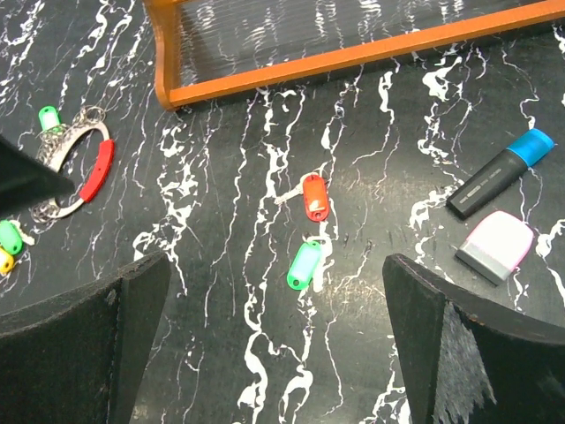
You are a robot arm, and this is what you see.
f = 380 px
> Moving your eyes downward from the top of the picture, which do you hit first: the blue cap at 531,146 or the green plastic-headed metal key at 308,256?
The blue cap.
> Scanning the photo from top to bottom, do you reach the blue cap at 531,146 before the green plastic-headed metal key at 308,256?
Yes.
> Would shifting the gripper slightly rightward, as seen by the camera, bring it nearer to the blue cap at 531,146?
Yes.
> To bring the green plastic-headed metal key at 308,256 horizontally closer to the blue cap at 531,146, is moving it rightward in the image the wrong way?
No.
